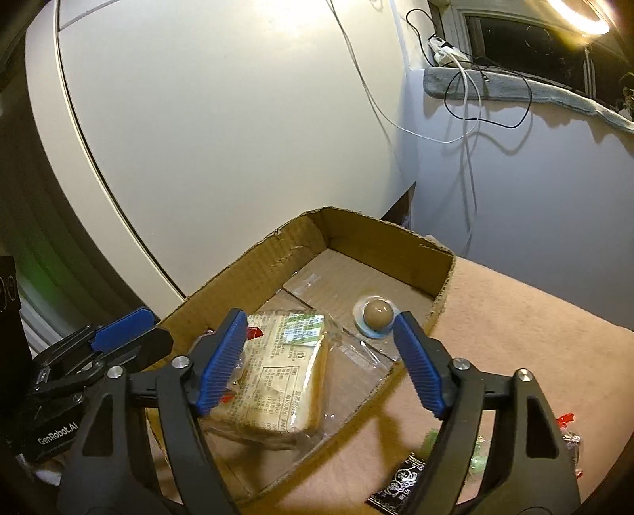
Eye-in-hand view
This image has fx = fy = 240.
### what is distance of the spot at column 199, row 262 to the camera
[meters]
About 0.265 m from the camera.

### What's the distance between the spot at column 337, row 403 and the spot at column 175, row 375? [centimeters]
14.2 cm or so.

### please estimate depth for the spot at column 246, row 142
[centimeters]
It's about 26.1 cm away.

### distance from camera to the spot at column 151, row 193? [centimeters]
I'd estimate 19.8 cm.

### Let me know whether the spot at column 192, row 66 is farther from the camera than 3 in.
Yep.

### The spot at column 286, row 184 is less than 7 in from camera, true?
Nope.

